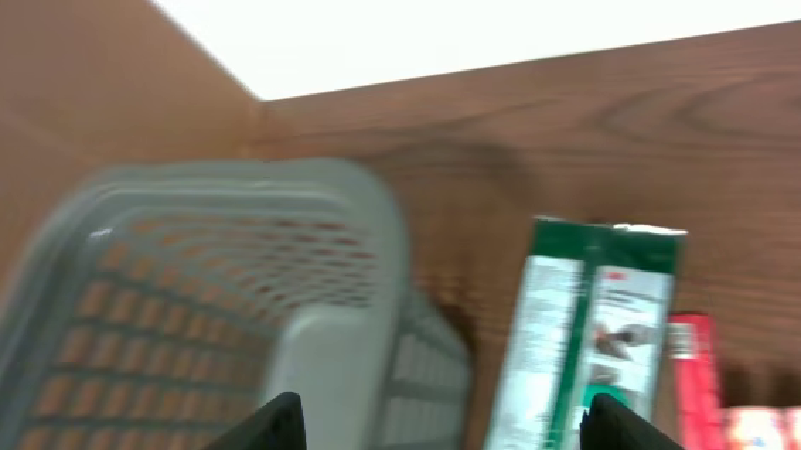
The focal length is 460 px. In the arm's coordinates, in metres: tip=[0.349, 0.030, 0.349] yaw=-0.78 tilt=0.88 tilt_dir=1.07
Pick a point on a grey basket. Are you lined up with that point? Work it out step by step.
Grey basket: at (214, 292)
Spot straight below the gripper: (560, 435)
Error right in the image ≈ -0.313 m
Error up in the image ≈ 0.128 m
Image right, in the arm's axes = (cos(yaw), sin(yaw)) = (cos(-0.78), sin(-0.78)) = (0.711, -0.703)
Image up, in the arm's axes = (-sin(yaw), cos(yaw)) = (0.703, 0.711)
Move = error right × image right + error up × image up = -0.313 × (0.711, -0.703) + 0.128 × (0.703, 0.711) = (-0.133, 0.311) m
Goal = tip + move = (0.349, 0.030) + (-0.133, 0.311) = (0.216, 0.341) m
Distance to move = √((-0.133)² + 0.311²) = 0.338 m
Lined up (within 0.02 m)? 0.338 ≥ 0.02, so no
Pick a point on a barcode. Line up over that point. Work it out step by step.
Barcode: at (682, 341)
Spot straight below the gripper: (560, 435)
Error right in the image ≈ 0.110 m
Error up in the image ≈ 0.076 m
Image right, in the arm's axes = (cos(yaw), sin(yaw)) = (cos(-0.78), sin(-0.78)) = (0.711, -0.703)
Image up, in the arm's axes = (-sin(yaw), cos(yaw)) = (0.703, 0.711)
Move = error right × image right + error up × image up = 0.110 × (0.711, -0.703) + 0.076 × (0.703, 0.711) = (0.132, -0.023) m
Goal = tip + move = (0.349, 0.030) + (0.132, -0.023) = (0.481, 0.007) m
Distance to move = √(0.132² + (-0.023)²) = 0.134 m
Lined up already (within 0.02 m)? 0.134 ≥ 0.02, so no
